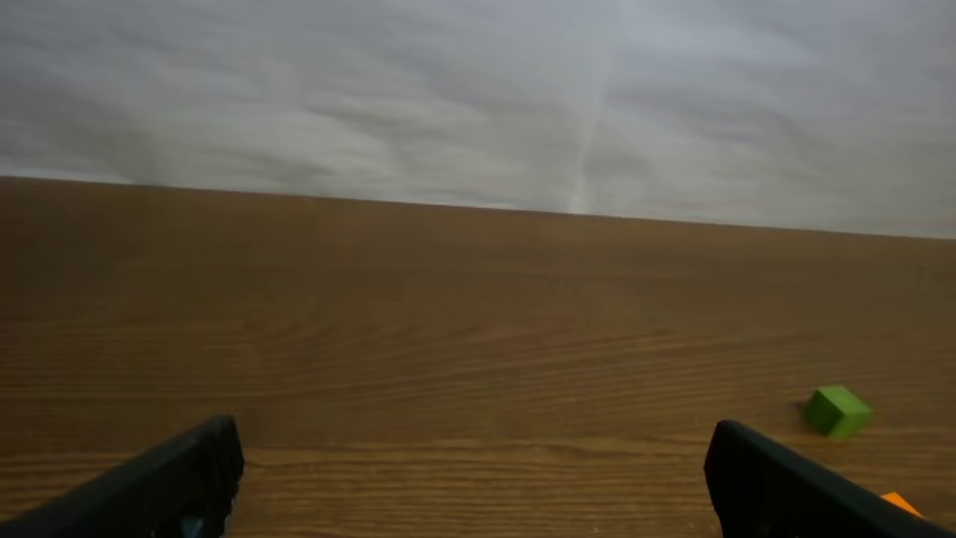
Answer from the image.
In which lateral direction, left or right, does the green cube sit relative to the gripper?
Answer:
right
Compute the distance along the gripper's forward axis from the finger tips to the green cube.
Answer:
about 206 mm
